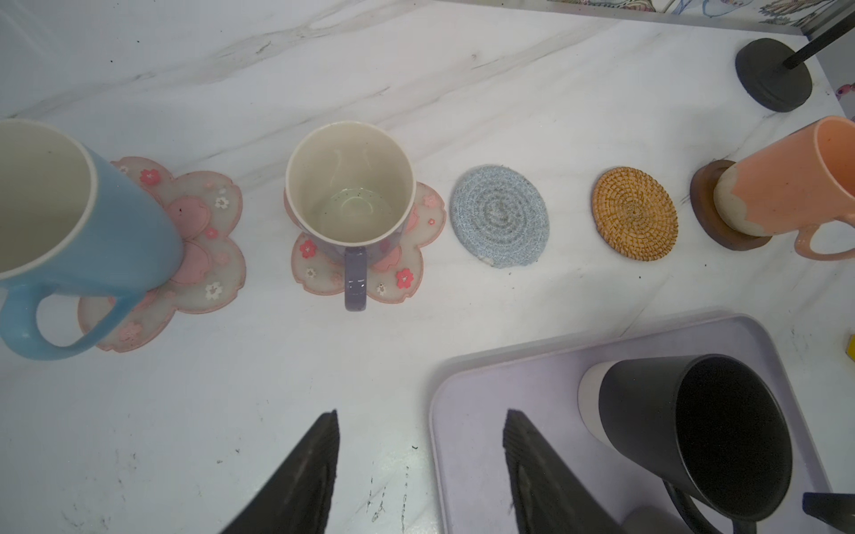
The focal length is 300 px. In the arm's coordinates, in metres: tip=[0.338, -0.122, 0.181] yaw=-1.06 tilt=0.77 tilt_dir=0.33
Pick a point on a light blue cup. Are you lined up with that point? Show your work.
Light blue cup: pixel (90, 240)
Spot straight below the gripper: (388, 381)
Error right in the image ≈ -0.166 m
Error up in the image ≈ 0.076 m
Image right, in the arm's axes = (cos(yaw), sin(yaw)) = (cos(-1.06), sin(-1.06)) = (0.489, -0.872)
Image up, in the arm's axes = (-sin(yaw), cos(yaw)) = (0.872, 0.489)
Move = error right * image right + error up * image up = -0.166 * (0.489, -0.872) + 0.076 * (0.872, 0.489) = (-0.015, 0.182) m
New position = tip + move = (0.338, -0.122) + (-0.015, 0.182) = (0.323, 0.060) m
Distance to move = sqrt((-0.015)^2 + 0.182^2) = 0.183 m
Lined up (within 0.02 m)? 0.183 >= 0.02, so no
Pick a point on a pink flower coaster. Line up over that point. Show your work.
Pink flower coaster: pixel (200, 199)
Spot straight below the gripper: (388, 381)
Error right in the image ≈ -0.172 m
Error up in the image ≈ 0.146 m
Image right, in the arm's axes = (cos(yaw), sin(yaw)) = (cos(-1.06), sin(-1.06)) = (0.489, -0.872)
Image up, in the arm's axes = (-sin(yaw), cos(yaw)) = (0.872, 0.489)
Move = error right * image right + error up * image up = -0.172 * (0.489, -0.872) + 0.146 * (0.872, 0.489) = (0.043, 0.221) m
New position = tip + move = (0.338, -0.122) + (0.043, 0.221) = (0.381, 0.099) m
Distance to move = sqrt(0.043^2 + 0.221^2) = 0.225 m
Lined up before the move (within 0.02 m)? 0.225 >= 0.02, so no
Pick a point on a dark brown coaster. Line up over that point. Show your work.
Dark brown coaster: pixel (728, 238)
Spot straight below the gripper: (388, 381)
Error right in the image ≈ 0.390 m
Error up in the image ≈ 0.143 m
Image right, in the arm's axes = (cos(yaw), sin(yaw)) = (cos(-1.06), sin(-1.06)) = (0.489, -0.872)
Image up, in the arm's axes = (-sin(yaw), cos(yaw)) = (0.872, 0.489)
Move = error right * image right + error up * image up = 0.390 * (0.489, -0.872) + 0.143 * (0.872, 0.489) = (0.315, -0.270) m
New position = tip + move = (0.338, -0.122) + (0.315, -0.270) = (0.653, -0.392) m
Distance to move = sqrt(0.315^2 + (-0.270)^2) = 0.415 m
Lined up before the move (within 0.02 m)? 0.415 >= 0.02, so no
